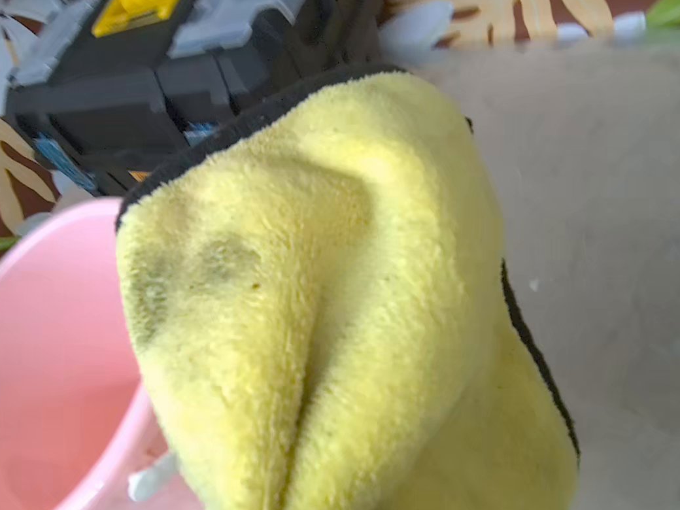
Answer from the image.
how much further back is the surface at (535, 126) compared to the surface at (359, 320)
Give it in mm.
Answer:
352
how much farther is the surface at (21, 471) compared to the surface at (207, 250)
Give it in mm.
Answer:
178
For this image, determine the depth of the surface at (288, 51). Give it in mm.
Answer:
353
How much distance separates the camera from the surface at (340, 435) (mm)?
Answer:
72
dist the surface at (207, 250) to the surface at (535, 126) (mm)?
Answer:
410
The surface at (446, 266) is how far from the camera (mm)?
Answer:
95
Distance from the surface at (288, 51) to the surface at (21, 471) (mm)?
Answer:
354
